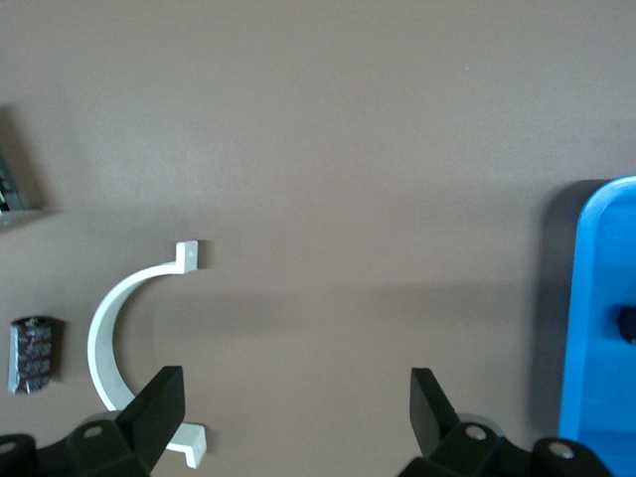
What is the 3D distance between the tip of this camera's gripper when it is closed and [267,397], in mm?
199

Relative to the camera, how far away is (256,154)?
313 millimetres

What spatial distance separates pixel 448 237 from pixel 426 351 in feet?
0.326

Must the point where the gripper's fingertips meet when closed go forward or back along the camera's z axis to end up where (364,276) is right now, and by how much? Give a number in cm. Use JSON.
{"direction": "forward", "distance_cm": 15.8}

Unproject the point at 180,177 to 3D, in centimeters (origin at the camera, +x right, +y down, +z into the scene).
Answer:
(-11.7, -5.5, 32.0)

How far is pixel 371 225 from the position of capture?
1.033 ft

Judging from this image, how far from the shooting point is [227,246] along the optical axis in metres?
0.326

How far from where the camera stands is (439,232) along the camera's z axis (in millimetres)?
312

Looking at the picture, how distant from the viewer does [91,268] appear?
1.110ft

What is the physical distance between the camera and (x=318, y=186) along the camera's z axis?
0.313 m

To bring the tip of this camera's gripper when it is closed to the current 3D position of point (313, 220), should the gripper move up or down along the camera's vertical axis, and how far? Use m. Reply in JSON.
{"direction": "up", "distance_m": 0.081}

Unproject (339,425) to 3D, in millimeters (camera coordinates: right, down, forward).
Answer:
(16, 164, 344)

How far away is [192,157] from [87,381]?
232 mm

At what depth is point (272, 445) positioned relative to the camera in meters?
0.351

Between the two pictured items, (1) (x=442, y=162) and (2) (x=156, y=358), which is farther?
(2) (x=156, y=358)

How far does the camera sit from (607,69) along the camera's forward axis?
285 mm

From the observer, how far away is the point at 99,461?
0.289 feet

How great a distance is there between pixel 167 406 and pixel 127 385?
261mm

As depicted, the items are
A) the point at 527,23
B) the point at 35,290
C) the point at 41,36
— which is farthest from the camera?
the point at 35,290

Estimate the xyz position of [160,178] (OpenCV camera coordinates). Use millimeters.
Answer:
(-135, -54, 322)

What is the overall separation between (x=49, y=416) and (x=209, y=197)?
0.877ft

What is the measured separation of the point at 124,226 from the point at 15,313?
0.456ft

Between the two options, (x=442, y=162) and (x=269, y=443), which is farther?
(x=269, y=443)

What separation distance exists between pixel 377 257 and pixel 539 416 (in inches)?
7.81

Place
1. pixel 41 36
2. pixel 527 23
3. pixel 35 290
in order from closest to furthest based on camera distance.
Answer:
pixel 527 23, pixel 41 36, pixel 35 290

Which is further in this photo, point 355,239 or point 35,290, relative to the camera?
point 35,290

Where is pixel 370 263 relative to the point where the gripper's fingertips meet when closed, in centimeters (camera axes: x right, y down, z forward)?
(5.1, -4.5, 15.6)
